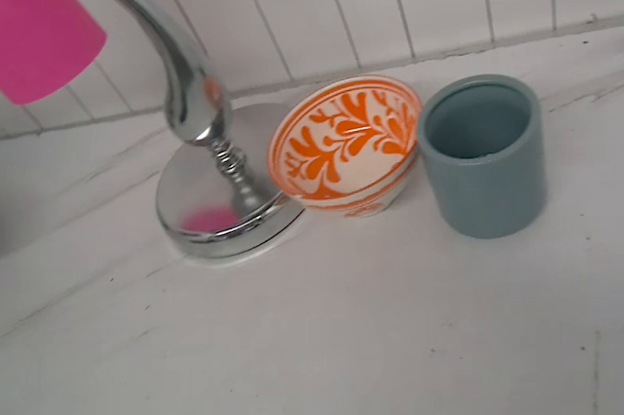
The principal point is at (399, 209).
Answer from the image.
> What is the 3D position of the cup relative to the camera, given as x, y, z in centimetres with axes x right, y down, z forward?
(6.2, -5.4, 35.3)
